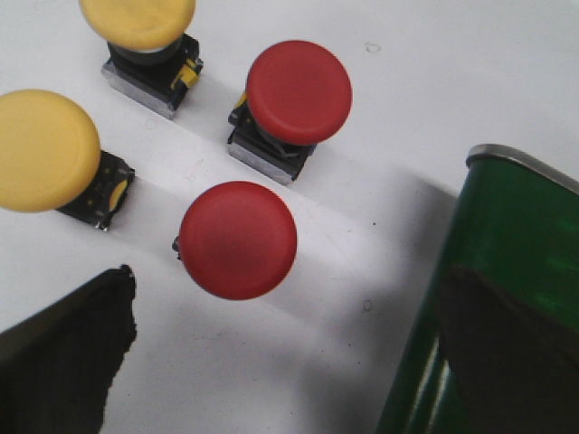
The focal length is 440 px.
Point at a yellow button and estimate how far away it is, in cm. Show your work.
Location: (49, 136)
Edges: (50, 91), (50, 208)
Span in pixels = 208 - 91 = 117 px
Physical span ≈ 3.7 cm
Distance from the camera = focal length · physical span / span in pixels = 440 · 3.7 / 117 = 13.9 cm
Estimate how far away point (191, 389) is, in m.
0.20
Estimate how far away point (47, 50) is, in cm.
21.4
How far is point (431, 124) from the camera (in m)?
0.25
